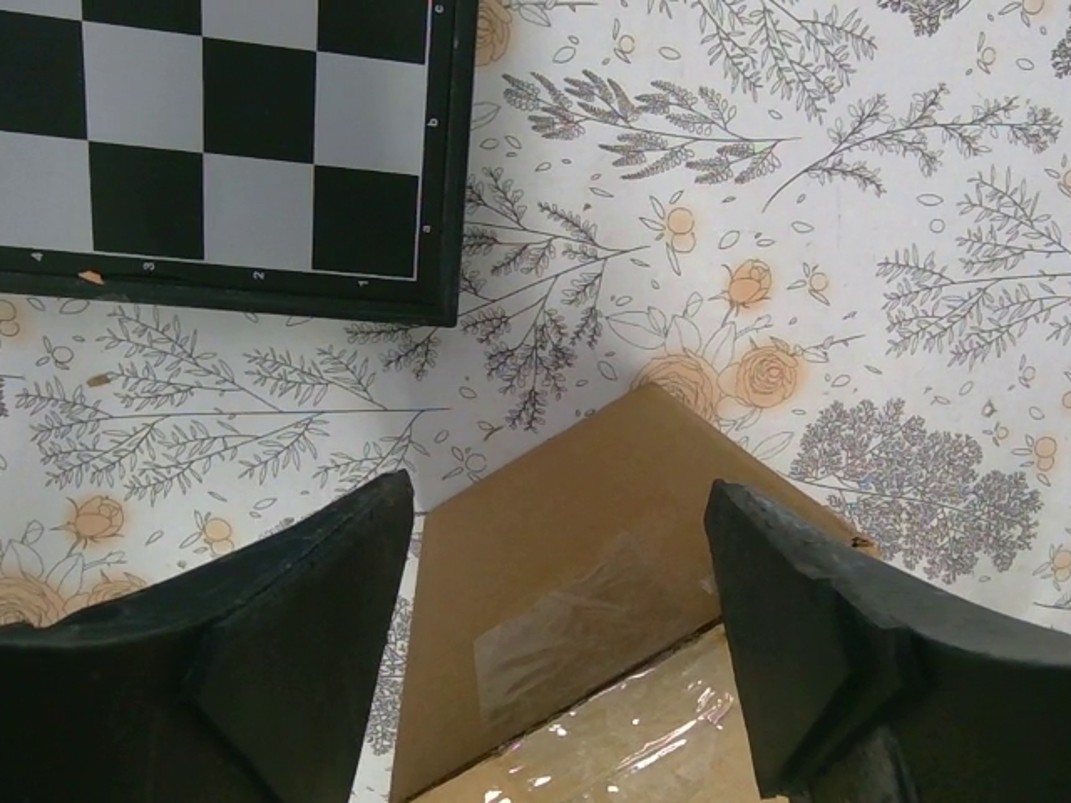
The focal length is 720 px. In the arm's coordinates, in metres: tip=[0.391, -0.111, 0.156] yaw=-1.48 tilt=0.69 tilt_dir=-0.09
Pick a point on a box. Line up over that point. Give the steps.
Box: pixel (564, 589)
Going straight down, the gripper lands at: (507, 387)
Error right in the picture ~ 0.006 m
Error up in the picture ~ -0.032 m
Picture right, in the arm's axes = (cos(yaw), sin(yaw)) = (cos(-1.48), sin(-1.48)) = (0.091, -0.996)
Picture up, in the arm's axes = (-sin(yaw), cos(yaw)) = (0.996, 0.091)
Move = error right * picture right + error up * picture up = 0.006 * (0.091, -0.996) + (-0.032) * (0.996, 0.091) = (-0.031, -0.009) m
New position = tip + move = (0.391, -0.111) + (-0.031, -0.009) = (0.360, -0.120) m
Length of the move = sqrt((-0.031)**2 + (-0.009)**2) = 0.032 m
Lined up to begin with (within 0.02 m)? 0.032 >= 0.02, so no
